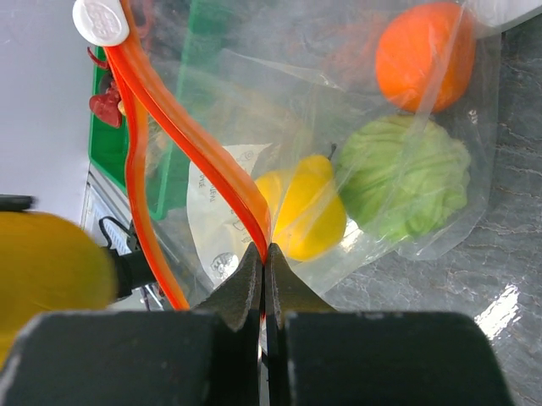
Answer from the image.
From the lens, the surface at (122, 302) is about 73.3 cm away.
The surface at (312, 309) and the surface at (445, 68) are 20.9 cm apart.
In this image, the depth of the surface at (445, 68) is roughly 21.6 cm.
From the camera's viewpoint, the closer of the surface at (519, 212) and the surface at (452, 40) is the surface at (452, 40).
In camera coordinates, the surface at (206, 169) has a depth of 11.9 cm.
